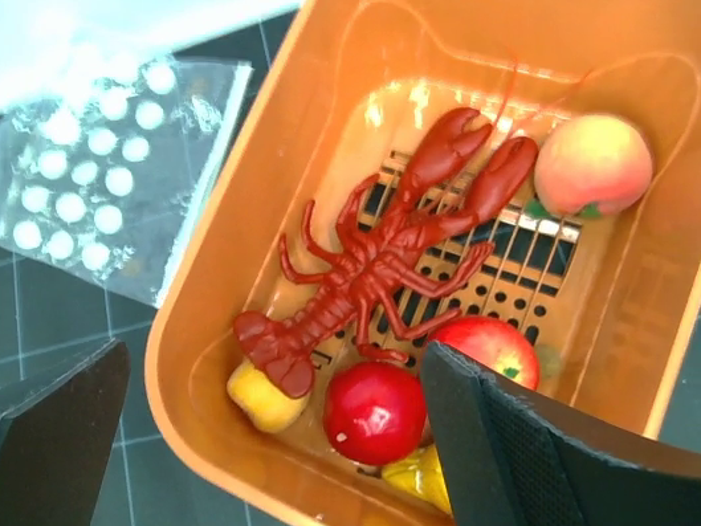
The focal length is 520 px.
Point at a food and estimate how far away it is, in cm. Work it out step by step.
Pixel: (375, 408)
Opposite edges: (375, 362), (375, 465)
Span in the image = 465 - 362 = 103 px
True span ≈ 7.1 cm
Depth = focal length * true span / span in the image = 520 * 7.1 / 103 = 35.8 cm
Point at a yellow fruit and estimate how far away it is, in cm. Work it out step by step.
Pixel: (272, 411)
Opposite edges: (228, 381), (296, 419)
Span in the image = sqrt((296 - 228)^2 + (419 - 381)^2) = 78 px
True span ≈ 5.9 cm
Depth = focal length * true span / span in the image = 520 * 5.9 / 78 = 39.3 cm
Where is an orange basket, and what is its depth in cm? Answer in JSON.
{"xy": [387, 49], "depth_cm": 44.2}
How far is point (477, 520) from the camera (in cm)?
10.8
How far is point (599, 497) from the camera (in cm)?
6.7
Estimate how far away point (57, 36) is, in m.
0.553
